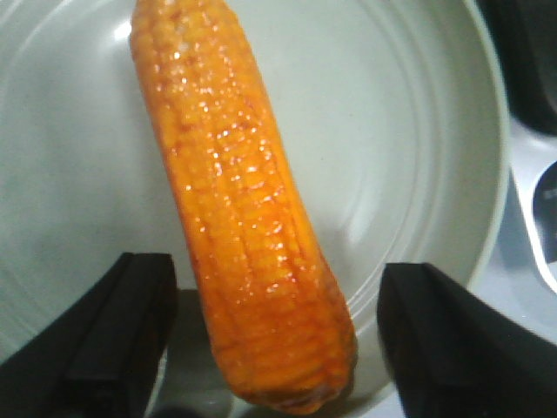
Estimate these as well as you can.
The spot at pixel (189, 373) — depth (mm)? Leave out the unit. 140
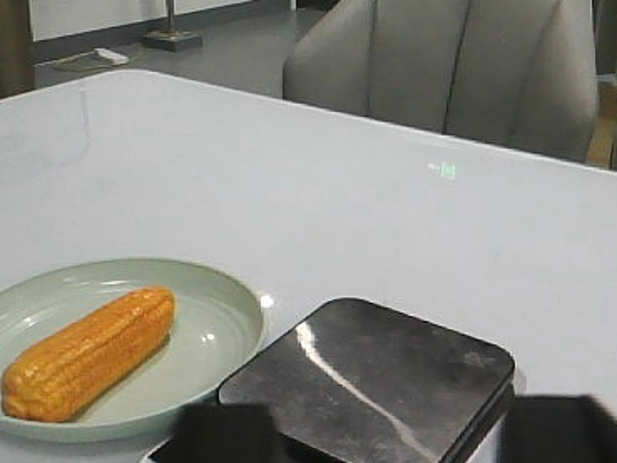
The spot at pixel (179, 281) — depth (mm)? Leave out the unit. 618
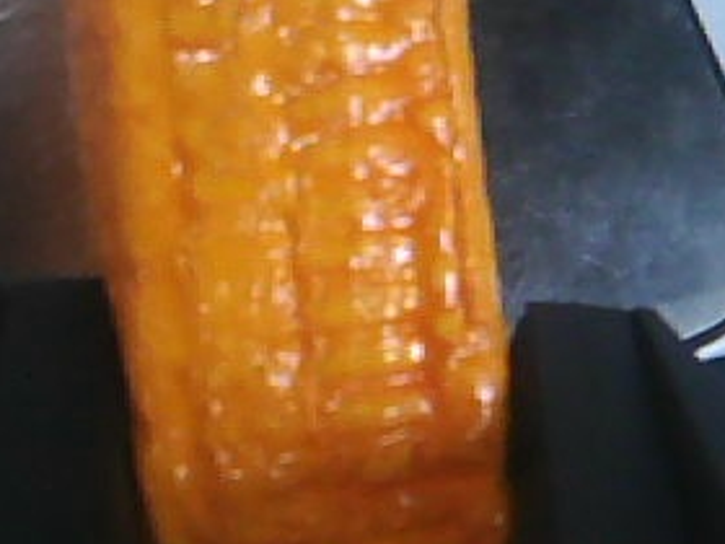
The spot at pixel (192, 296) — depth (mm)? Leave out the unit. 100
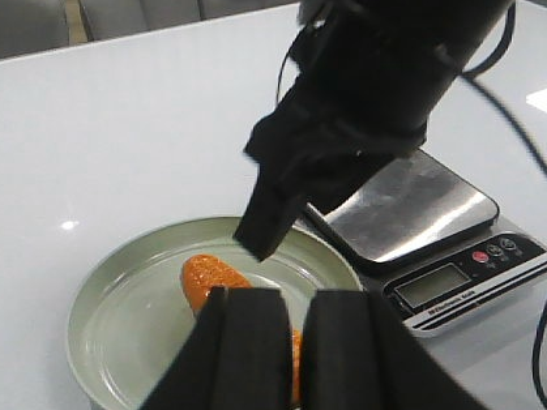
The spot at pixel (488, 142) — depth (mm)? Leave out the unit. 656
